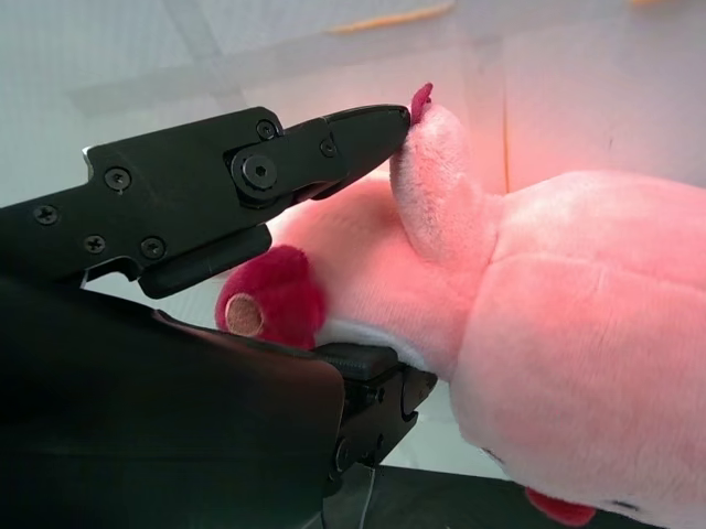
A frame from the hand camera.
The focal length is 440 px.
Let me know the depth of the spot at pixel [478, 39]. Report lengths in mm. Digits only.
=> 125
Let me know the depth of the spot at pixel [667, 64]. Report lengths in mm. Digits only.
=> 120
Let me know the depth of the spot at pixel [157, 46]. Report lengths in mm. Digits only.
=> 144
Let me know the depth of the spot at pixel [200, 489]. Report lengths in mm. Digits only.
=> 63
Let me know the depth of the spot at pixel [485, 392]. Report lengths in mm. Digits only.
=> 105
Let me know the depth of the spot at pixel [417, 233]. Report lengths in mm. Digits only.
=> 111
